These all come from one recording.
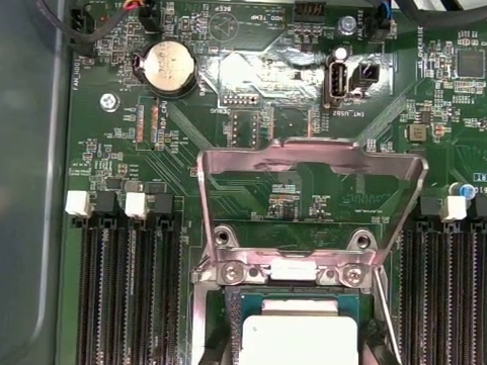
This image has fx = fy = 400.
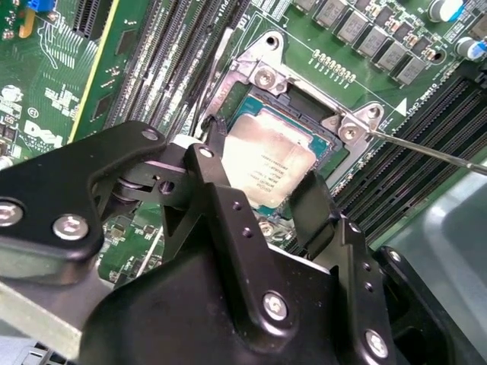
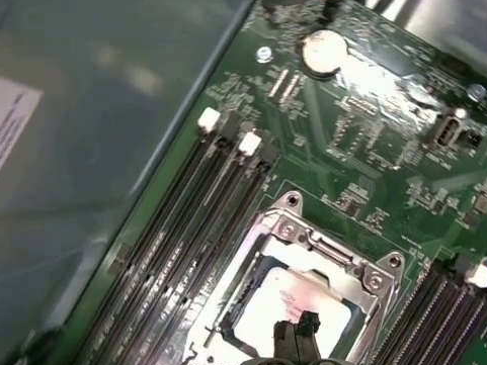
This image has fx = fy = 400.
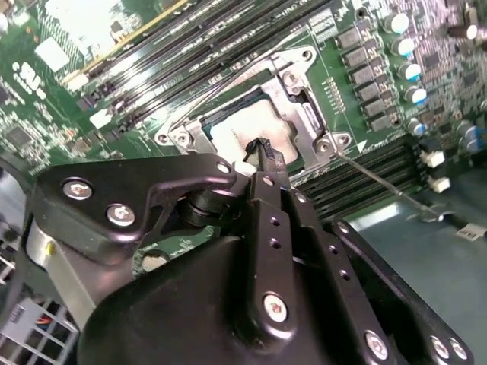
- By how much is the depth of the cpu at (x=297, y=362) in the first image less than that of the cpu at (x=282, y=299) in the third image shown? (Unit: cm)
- 4.4 cm.
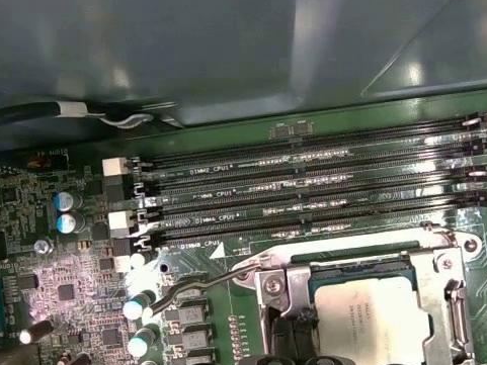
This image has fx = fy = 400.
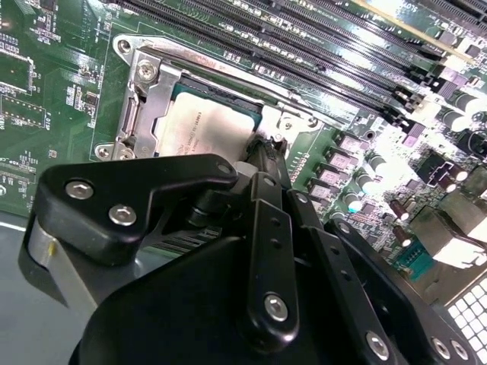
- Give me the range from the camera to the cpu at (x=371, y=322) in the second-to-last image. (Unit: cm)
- 15.5 cm.
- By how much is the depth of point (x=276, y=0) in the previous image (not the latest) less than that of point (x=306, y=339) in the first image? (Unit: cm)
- 6.9 cm.
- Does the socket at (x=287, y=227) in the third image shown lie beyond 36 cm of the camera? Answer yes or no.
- No.
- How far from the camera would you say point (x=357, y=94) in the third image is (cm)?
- 18.6 cm.
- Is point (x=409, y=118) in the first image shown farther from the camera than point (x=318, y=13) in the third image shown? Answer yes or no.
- No.
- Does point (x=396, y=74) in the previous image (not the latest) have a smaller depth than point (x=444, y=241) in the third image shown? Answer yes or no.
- Yes.
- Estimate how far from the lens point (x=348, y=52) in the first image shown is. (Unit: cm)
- 16.1 cm.
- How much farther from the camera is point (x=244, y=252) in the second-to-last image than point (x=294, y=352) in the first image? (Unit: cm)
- 2.9 cm.
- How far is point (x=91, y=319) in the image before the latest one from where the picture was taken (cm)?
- 17.5 cm.
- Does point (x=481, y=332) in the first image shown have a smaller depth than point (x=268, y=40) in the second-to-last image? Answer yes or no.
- No.
